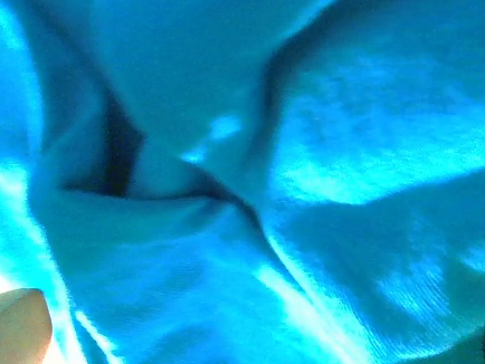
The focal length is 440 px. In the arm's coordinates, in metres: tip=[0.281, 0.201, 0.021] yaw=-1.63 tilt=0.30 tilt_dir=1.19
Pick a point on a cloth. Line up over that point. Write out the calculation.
Cloth: pixel (281, 126)
Going straight down, the gripper lands at: (271, 295)
Error right in the picture ≈ 0.004 m
Error up in the picture ≈ 0.041 m
Picture right, in the arm's axes = (cos(yaw), sin(yaw)) = (cos(-1.63), sin(-1.63)) = (-0.059, -0.998)
Picture up, in the arm's axes = (-sin(yaw), cos(yaw)) = (0.998, -0.059)
Move = error right × picture right + error up × picture up = 0.004 × (-0.059, -0.998) + 0.041 × (0.998, -0.059) = (0.041, -0.006) m
Target = tip + move = (0.281, 0.201) + (0.041, -0.006) = (0.322, 0.195) m
Distance to move = √(0.041² + (-0.006)²) = 0.041 m
Already lined up (within 0.02 m)? 0.041 ≥ 0.02, so no
